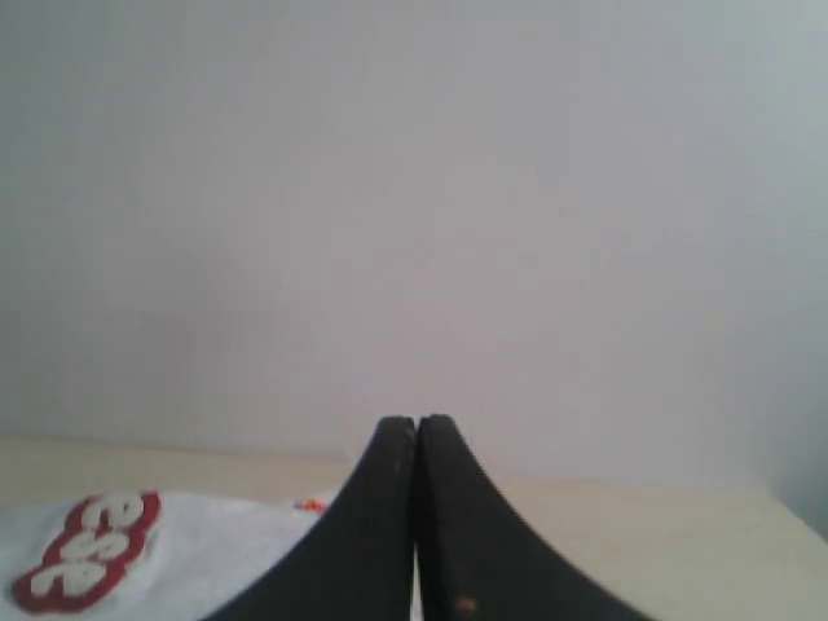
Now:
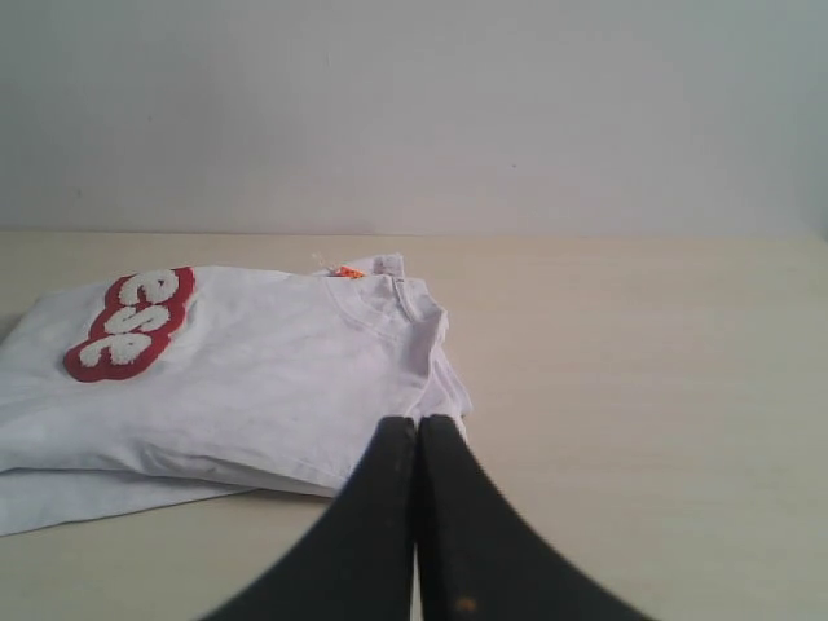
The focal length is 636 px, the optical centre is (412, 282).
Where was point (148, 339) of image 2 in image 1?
[103, 569]
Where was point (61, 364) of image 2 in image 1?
[9, 590]
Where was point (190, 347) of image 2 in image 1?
[145, 581]
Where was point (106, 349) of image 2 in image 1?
[59, 578]
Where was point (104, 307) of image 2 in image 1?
[63, 530]
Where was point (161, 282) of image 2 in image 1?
[125, 506]
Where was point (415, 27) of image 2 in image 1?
[400, 281]
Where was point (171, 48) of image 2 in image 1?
[179, 281]
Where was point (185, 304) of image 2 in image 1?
[146, 532]
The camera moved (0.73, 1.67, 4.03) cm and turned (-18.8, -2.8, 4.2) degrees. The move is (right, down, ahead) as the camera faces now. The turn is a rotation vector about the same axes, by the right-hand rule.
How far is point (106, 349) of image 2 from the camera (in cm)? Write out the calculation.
Match in image 1: (59, 578)
Lens distortion: small
Corrected for the turn = (59, 578) rotated by (18.8, 2.8, -4.2) degrees = (141, 367)
Shift in x = 141 - 106 = 35 px
Pixels from centre = 141 - 412 = -271 px
Depth = (focal length · move right - pixels from centre · move ahead) / shift = (636 · 0.73 - (-271) · 4.03) / 35 = (464.28 - (-1092.13)) / 35 = 1556.41 / 35 = 44.5 cm
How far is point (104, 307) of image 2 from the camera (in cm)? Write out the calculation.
Match in image 1: (63, 530)
Lens distortion: small
Corrected for the turn = (63, 530) rotated by (18.8, 2.8, -4.2) degrees = (136, 328)
Shift in x = 136 - 104 = 32 px
Pixels from centre = 136 - 412 = -276 px
Depth = (focal length · move right - pixels from centre · move ahead) / shift = (636 · 0.73 - (-276) · 4.03) / 32 = (464.28 - (-1112.28)) / 32 = 1576.56 / 32 = 49.3 cm
